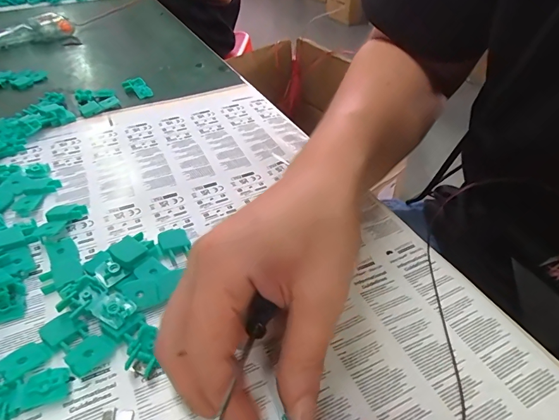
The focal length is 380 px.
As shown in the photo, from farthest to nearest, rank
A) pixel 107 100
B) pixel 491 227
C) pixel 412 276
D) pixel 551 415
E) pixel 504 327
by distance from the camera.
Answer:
1. pixel 107 100
2. pixel 491 227
3. pixel 412 276
4. pixel 504 327
5. pixel 551 415

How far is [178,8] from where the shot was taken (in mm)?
935

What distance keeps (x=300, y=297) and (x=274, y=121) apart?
10.73 inches

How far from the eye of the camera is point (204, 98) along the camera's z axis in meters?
0.454

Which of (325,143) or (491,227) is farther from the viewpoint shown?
(491,227)

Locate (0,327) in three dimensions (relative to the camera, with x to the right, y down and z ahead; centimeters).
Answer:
(-16.5, 7.0, 22.2)

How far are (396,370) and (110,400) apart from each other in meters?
0.150

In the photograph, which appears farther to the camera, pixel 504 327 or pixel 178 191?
pixel 178 191

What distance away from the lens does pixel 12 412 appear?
0.182 m

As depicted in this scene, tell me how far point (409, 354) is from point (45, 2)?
960mm

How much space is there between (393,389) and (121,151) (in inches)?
12.33

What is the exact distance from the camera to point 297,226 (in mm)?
172

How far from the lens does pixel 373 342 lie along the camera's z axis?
0.706ft

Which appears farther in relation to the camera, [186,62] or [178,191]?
[186,62]

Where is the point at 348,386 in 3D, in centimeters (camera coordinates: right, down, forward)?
(3.6, 9.3, 19.7)

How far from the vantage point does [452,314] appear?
9.03 inches

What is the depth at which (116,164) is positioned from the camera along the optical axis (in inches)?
13.82

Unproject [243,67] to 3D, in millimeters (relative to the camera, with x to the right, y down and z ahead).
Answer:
(-99, -385, 1019)

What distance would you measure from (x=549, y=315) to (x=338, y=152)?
0.189 metres

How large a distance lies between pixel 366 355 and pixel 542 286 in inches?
5.83

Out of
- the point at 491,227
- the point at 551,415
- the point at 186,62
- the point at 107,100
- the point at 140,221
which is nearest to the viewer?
the point at 551,415

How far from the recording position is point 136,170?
342mm

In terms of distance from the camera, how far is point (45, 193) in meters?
0.312
